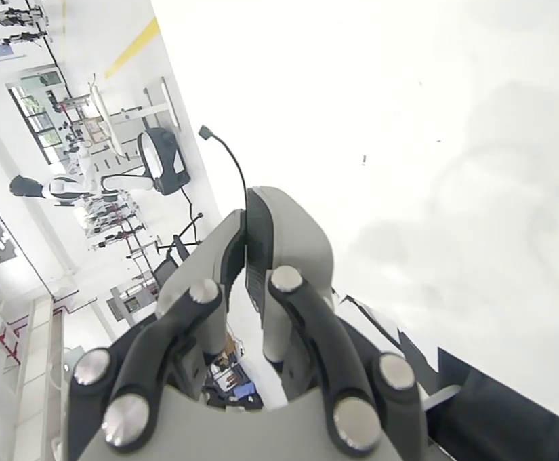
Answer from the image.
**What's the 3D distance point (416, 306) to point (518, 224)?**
Roughly 148 mm

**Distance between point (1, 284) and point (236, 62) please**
Roughly 7874 mm

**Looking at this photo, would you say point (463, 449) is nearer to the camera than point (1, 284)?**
Yes

